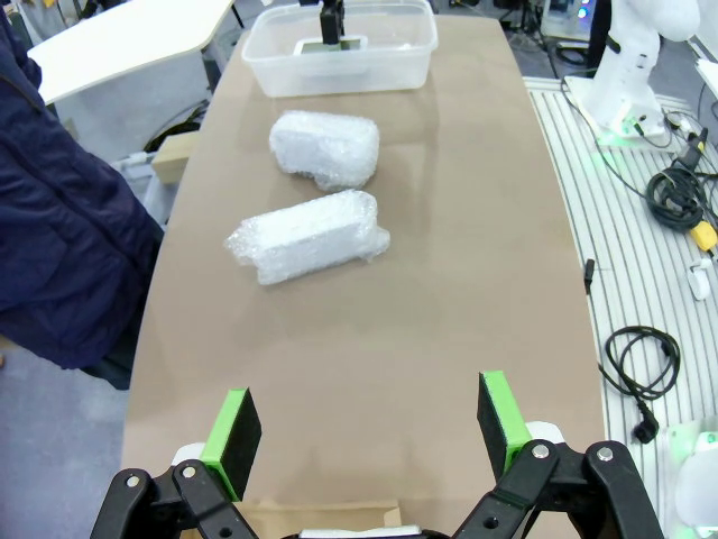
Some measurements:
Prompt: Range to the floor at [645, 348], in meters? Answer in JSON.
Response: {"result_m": 0.557}

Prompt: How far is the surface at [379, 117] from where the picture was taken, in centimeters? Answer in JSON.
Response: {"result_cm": 63.8}

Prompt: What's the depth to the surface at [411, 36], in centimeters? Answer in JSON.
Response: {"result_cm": 71.9}

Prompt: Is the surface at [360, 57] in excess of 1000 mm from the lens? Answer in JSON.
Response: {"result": false}

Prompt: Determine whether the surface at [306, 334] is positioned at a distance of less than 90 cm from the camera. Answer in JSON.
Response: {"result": true}

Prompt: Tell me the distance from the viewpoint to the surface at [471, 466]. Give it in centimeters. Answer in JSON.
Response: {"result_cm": 39.9}

